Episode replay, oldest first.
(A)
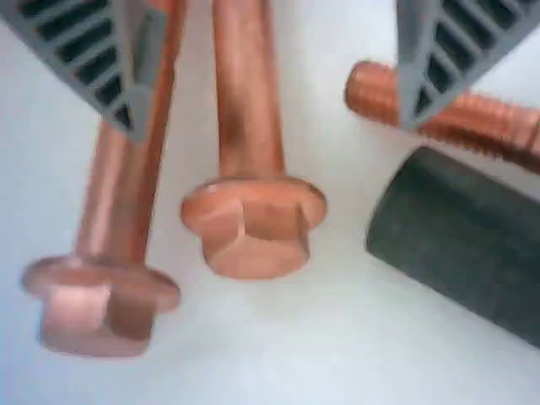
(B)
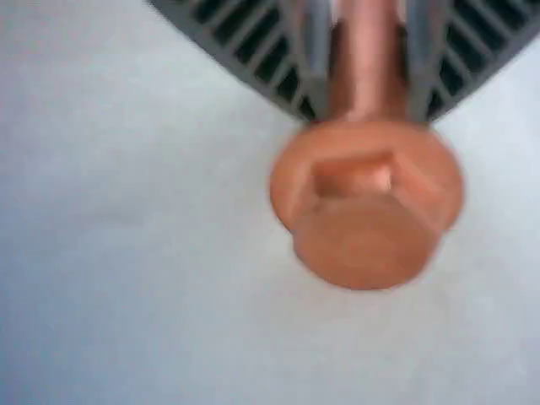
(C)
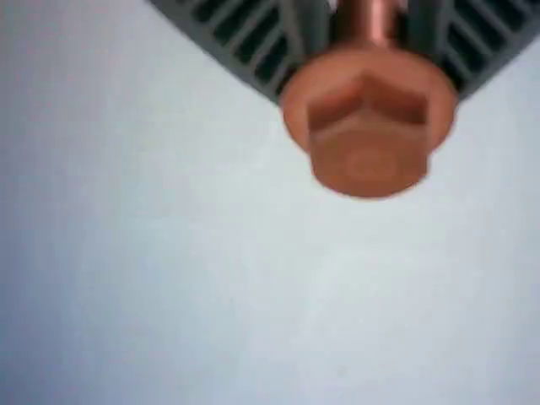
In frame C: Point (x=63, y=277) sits 11 inches from the camera.
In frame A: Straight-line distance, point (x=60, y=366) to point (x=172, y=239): 3 inches.
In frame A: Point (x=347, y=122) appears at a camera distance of 5 inches.
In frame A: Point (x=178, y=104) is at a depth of 5 inches.
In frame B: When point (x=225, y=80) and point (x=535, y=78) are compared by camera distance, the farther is point (x=225, y=80).
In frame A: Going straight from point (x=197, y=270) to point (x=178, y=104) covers 3 inches.
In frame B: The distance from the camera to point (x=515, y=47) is 3 inches.
